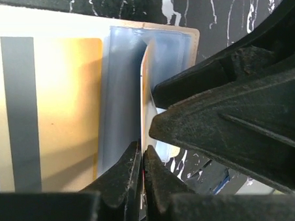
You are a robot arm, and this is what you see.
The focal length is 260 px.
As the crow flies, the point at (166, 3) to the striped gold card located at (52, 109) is 0.10 metres.
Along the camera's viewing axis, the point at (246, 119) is 0.12 metres out.
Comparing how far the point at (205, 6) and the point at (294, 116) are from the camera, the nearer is the point at (294, 116).
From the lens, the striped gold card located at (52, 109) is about 0.12 metres away.
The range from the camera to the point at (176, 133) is 0.13 metres.
